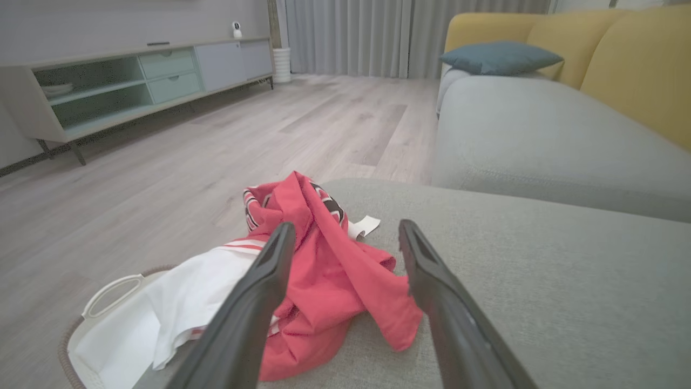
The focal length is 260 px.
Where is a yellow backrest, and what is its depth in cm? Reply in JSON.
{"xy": [567, 34], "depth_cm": 138.8}
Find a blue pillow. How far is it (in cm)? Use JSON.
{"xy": [505, 57], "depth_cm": 134.8}
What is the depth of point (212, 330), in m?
0.061
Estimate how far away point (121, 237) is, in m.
0.881
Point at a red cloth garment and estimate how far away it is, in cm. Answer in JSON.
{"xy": [344, 284], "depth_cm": 21.4}
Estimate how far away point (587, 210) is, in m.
0.346
